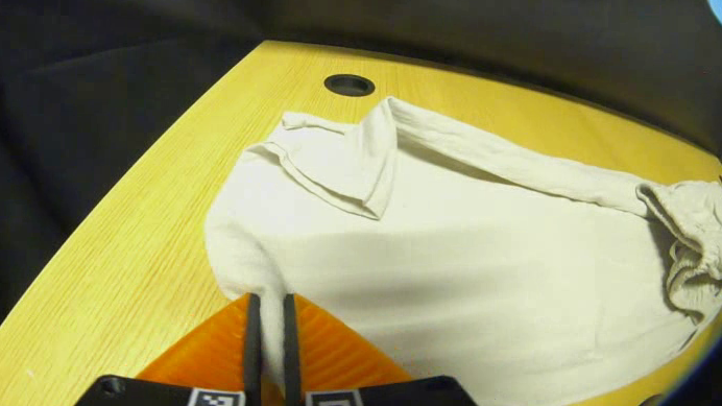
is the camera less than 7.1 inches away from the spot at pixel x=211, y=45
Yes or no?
no
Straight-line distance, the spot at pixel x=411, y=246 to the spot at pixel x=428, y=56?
About 13.3 inches.
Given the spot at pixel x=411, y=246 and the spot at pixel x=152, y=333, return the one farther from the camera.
The spot at pixel x=411, y=246 is further.
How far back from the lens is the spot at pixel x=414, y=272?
About 7.7 inches from the camera.
